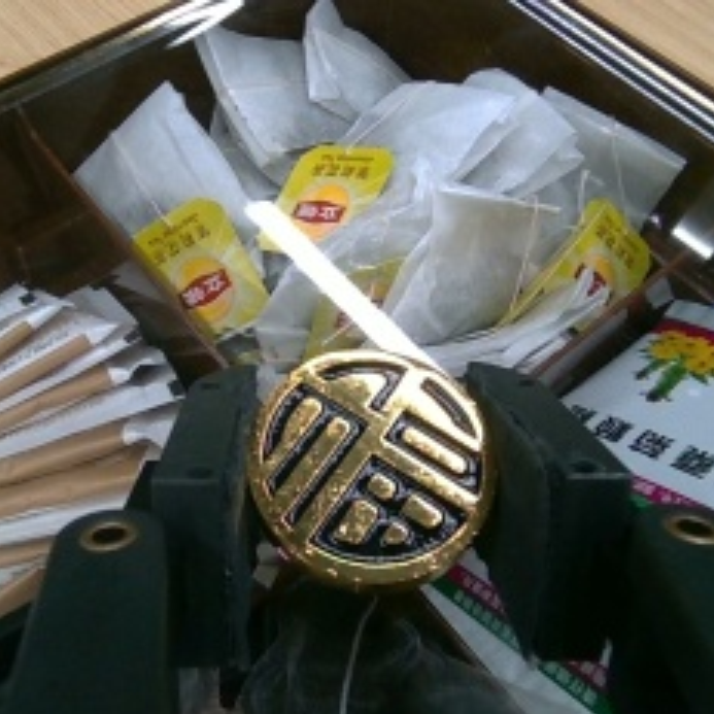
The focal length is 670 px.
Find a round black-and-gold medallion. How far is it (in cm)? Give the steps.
Pixel: (372, 468)
Edge pixels: (370, 353), (370, 585)
Size in pixels = 585 - 353 = 232 px
Actual size ≈ 3.0 cm
Distance = focal length × actual size / size in pixels = 670 × 3.0 / 232 = 8.7 cm
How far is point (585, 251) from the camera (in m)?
0.163
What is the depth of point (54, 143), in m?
0.166
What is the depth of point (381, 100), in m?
0.182
